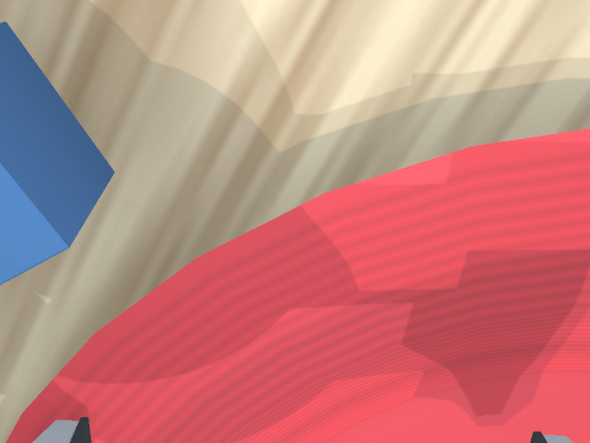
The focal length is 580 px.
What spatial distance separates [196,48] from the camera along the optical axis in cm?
8.9

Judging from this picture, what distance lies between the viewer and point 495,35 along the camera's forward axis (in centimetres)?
9.2

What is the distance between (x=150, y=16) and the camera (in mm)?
87

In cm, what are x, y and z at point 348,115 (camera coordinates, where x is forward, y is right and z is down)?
(9.6, 0.9, -1.8)

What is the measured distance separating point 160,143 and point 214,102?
0.038ft

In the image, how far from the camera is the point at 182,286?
0.300 feet

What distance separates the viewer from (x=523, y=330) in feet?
0.349

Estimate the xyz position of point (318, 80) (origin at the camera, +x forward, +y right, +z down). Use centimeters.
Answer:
(9.3, 0.4, -2.3)

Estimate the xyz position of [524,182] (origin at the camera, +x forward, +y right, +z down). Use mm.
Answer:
(88, 35, -6)

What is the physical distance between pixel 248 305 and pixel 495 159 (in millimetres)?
45

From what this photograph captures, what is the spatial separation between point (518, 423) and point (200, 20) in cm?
10.2

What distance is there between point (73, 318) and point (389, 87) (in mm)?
72

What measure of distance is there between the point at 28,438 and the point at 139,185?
0.166ft

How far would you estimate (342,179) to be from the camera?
0.330ft

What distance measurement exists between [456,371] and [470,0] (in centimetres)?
6.8

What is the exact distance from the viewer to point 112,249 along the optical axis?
0.103 metres

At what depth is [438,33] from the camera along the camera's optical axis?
0.091 meters

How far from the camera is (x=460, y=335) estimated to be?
10.5cm
